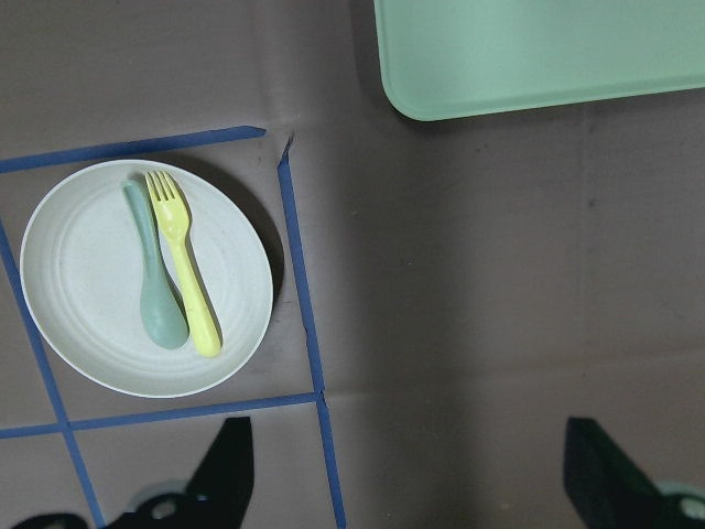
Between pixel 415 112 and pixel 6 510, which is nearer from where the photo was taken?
pixel 415 112

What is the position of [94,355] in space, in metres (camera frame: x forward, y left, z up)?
(0.444, 0.227, -0.077)

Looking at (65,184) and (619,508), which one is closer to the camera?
(619,508)

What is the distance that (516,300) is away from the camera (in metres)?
0.43

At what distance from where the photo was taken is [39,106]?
0.39 meters

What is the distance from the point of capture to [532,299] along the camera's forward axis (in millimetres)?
433

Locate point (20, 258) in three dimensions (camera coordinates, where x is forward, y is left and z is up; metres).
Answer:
(0.423, 0.278, 0.007)

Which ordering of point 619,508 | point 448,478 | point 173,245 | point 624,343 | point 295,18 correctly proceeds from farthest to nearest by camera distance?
point 448,478, point 624,343, point 173,245, point 295,18, point 619,508

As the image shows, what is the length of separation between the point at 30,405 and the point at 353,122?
1.248ft

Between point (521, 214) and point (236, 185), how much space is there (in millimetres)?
230

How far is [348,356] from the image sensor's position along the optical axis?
1.470ft

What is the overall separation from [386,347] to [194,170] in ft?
0.71

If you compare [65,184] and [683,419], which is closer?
[65,184]

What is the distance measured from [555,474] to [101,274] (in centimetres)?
44.8

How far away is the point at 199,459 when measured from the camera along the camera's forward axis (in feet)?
1.56

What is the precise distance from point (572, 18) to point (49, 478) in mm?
596

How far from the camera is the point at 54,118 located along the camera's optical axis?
0.39 m

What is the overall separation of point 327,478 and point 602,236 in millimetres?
327

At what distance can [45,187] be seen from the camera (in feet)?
1.33

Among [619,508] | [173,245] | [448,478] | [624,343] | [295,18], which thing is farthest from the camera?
[448,478]

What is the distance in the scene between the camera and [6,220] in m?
0.41

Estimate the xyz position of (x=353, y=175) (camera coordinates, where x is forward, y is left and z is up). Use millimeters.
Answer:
(403, 2, 72)

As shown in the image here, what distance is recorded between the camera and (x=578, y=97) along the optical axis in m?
0.38
